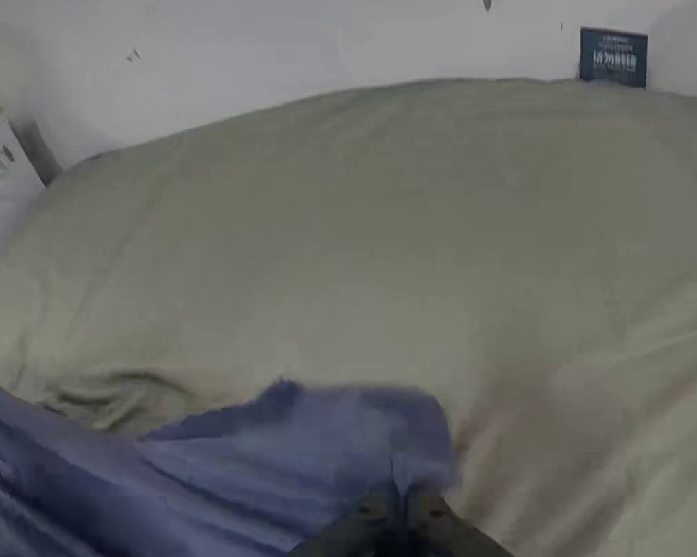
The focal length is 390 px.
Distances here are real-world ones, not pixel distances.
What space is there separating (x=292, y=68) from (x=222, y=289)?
749 mm

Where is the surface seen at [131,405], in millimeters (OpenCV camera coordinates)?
(-213, 114, 330)

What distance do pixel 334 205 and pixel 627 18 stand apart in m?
0.845

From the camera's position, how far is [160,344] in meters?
0.377

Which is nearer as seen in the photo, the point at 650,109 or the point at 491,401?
the point at 491,401

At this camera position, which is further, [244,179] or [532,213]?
[244,179]

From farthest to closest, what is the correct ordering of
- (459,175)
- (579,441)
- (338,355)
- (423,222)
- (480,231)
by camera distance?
(459,175), (423,222), (480,231), (338,355), (579,441)

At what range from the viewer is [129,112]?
108.7 cm

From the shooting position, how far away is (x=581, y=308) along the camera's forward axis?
11.16 inches

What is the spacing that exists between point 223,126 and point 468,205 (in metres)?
0.743

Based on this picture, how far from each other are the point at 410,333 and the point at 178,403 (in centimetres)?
21.6

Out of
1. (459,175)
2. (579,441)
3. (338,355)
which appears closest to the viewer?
(579,441)

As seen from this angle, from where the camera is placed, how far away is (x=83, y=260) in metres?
0.580

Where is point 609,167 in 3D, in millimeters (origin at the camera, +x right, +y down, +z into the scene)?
(328, -154, 414)

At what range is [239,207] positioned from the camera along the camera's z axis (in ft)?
1.779

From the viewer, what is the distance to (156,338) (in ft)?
1.269

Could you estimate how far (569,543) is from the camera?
0.170 metres

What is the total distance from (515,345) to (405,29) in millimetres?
827

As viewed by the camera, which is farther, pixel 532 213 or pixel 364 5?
pixel 364 5

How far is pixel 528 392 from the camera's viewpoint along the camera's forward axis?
0.249 m

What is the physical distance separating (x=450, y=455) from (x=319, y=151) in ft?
1.707

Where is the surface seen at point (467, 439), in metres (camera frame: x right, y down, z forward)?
(0.079, 0.109, 0.239)

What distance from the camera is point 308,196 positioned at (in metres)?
0.512
